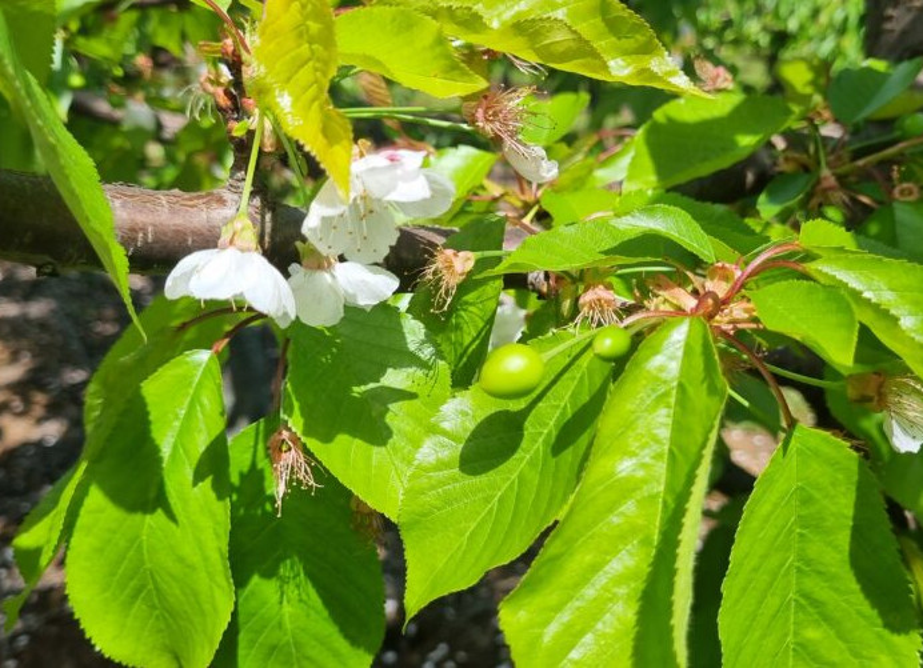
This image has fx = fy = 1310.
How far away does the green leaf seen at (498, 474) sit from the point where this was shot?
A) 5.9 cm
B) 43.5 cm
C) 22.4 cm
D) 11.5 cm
C
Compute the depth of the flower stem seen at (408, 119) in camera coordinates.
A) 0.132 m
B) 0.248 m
B
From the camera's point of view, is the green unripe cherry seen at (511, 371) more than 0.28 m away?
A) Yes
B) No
B
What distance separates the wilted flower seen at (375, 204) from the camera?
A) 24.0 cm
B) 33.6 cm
A
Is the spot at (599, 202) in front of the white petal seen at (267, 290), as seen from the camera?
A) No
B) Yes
A
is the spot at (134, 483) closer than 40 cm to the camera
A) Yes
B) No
A
